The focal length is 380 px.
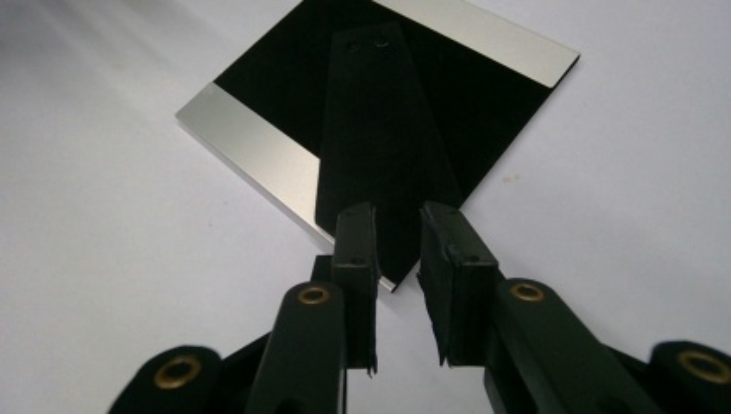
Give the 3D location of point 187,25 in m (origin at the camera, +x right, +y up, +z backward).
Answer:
(-0.118, 0.120, -0.247)

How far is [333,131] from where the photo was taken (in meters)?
0.194

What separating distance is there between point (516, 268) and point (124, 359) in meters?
0.180

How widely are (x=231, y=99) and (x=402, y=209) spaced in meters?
0.121

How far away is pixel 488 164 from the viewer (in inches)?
7.16

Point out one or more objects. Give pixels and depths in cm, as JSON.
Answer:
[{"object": "flat black strip", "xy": [380, 130], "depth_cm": 19.2}]

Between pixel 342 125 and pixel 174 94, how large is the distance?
11.0cm

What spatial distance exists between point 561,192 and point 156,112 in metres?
0.226

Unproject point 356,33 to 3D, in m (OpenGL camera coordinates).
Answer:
(-0.005, 0.102, -0.221)

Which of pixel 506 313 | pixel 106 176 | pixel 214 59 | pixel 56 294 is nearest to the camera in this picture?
pixel 506 313

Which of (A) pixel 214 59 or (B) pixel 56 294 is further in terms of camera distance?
(A) pixel 214 59

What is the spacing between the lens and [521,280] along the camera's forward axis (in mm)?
73

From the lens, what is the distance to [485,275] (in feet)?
0.235

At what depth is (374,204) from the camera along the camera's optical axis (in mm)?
174

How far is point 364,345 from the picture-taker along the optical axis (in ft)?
0.239

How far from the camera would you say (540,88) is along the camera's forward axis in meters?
0.195

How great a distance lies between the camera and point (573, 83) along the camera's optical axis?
7.75 inches

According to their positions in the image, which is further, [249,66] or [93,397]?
[249,66]
